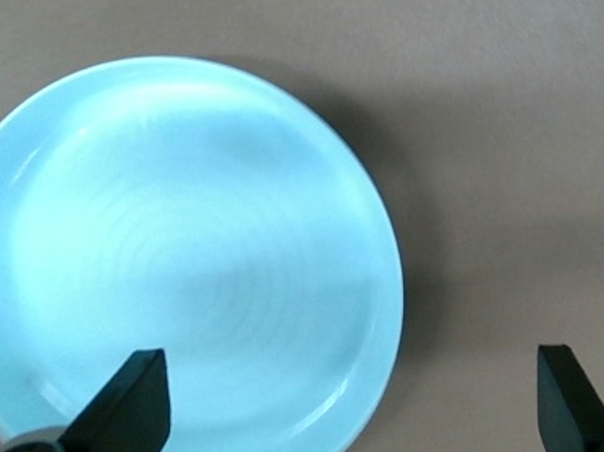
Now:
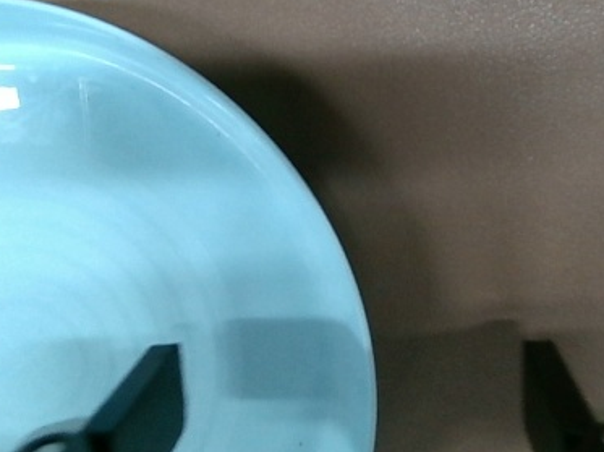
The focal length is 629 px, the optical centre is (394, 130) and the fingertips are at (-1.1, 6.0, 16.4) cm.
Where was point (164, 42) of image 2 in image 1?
[270, 79]
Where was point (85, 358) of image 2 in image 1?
[221, 284]
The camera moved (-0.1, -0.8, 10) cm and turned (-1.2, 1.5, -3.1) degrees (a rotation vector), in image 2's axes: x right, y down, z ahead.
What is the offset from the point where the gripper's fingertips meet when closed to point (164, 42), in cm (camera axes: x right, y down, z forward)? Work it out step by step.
In image 1: (270, 79)
Lens distortion: small
Without the rotation = (270, 79) rotated by (1.2, -1.5, 3.1) degrees = (256, 58)
Disparity in x = 256 - 164 = 92 px
Pixels from centre = 256 - 394 = -138 px
Depth = (focal length * move right - pixels from centre * move ahead) / disparity = (629 * (-0.1) - (-138) * 10) / 92 = (-62.9 - (-1380)) / 92 = 1317.1 / 92 = 14.3 cm
Right of the camera = (x - centre x) * depth / focal length = (164 - 394) * 14.3 / 629 = -5.2 cm
Down from the camera = (y - centre y) * depth / focal length = (42 - 130) * 14.3 / 629 = -2.0 cm
Offset = (right, down, depth) - fingertips = (-5.2, -2.0, 14.3) - (-1.1, 6.0, 16.4) = (-4.1, -8.0, -2.1) cm
Would the fingertips close on that exact spot? no
